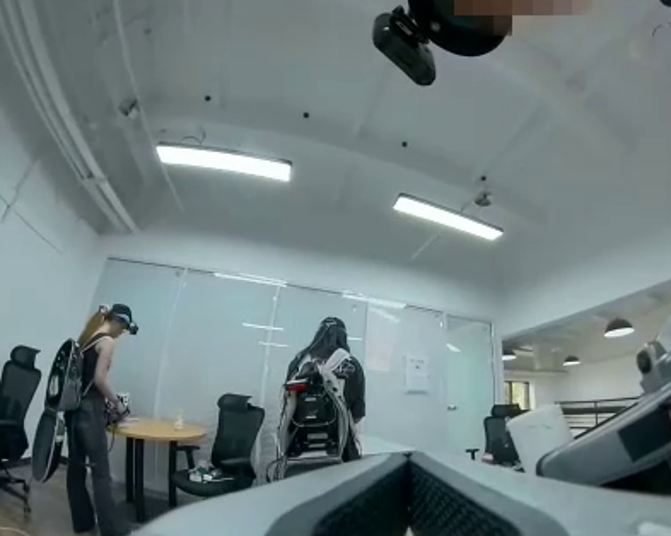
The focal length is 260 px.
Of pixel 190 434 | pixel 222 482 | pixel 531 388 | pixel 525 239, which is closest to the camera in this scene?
pixel 222 482

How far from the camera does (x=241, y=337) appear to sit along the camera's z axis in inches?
97.50

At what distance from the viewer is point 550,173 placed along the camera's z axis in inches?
89.59

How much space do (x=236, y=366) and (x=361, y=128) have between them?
255.8 centimetres

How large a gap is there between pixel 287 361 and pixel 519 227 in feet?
11.103

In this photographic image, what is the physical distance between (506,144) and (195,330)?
140.44 inches

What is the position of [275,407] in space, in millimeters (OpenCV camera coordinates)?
(-615, 1275, 2243)

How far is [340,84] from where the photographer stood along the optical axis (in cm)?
212.4

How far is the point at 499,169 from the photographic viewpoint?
2480 mm

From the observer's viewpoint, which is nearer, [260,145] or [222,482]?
[222,482]

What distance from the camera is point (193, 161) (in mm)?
1980

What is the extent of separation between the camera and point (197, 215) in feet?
9.611

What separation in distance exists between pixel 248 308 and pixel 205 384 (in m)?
0.839

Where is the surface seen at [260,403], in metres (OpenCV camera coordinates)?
(-0.755, 1.230, 2.236)

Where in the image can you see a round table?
[154, 432]

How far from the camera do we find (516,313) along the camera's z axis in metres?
2.857

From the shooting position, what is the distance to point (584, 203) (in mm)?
2137

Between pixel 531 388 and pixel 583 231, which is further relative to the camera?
pixel 531 388
